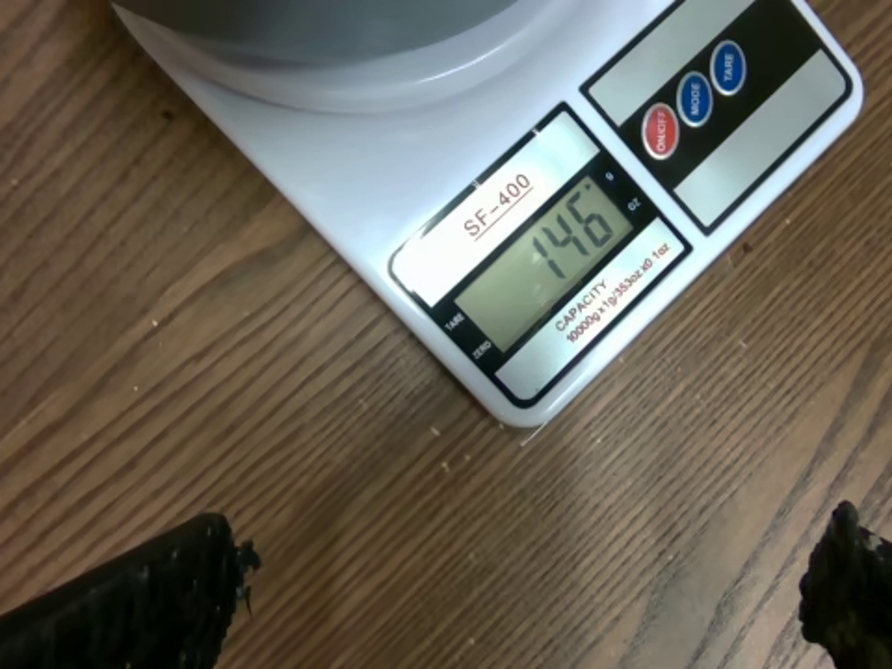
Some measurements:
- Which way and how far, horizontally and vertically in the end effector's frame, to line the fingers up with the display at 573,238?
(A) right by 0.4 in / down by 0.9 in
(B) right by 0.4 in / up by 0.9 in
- B
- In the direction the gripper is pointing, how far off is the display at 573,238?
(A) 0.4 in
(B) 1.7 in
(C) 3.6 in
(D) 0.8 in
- C
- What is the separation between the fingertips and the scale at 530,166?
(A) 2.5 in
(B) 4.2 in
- B
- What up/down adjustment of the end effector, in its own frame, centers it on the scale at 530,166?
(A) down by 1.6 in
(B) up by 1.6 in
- B
